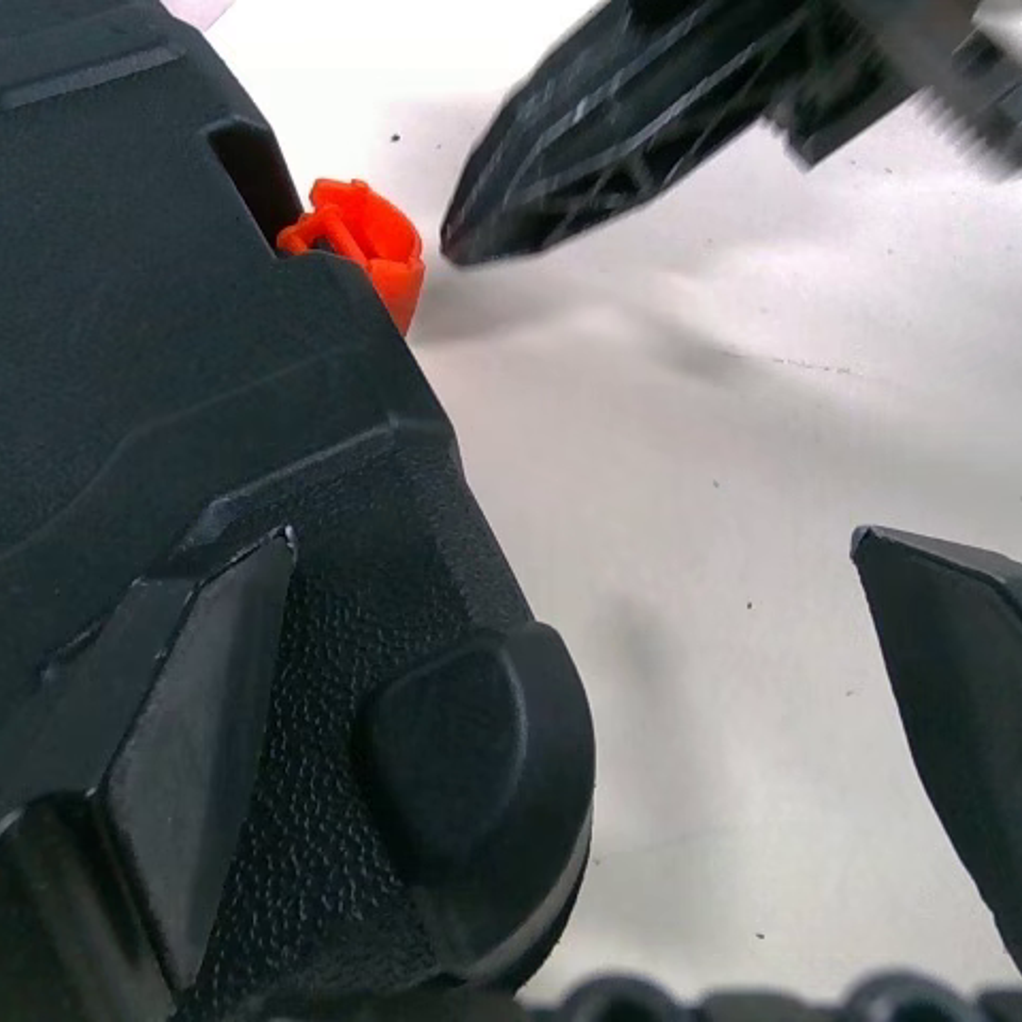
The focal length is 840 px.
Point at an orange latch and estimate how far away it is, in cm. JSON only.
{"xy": [354, 222], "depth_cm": 15.5}
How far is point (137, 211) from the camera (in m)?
0.14
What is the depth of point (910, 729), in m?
0.09
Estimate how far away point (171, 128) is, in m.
0.15
